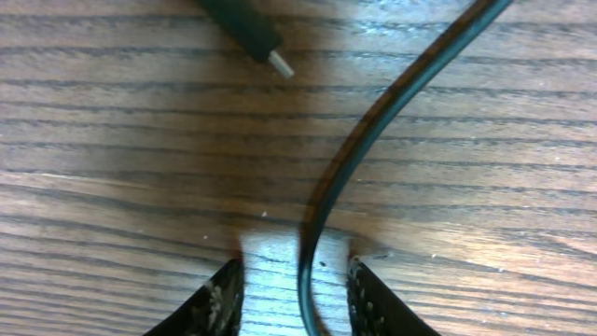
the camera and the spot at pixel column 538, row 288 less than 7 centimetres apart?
No.

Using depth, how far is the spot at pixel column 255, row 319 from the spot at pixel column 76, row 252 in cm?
6.0

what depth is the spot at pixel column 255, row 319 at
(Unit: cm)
10.3

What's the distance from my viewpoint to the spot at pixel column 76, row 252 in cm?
9.2

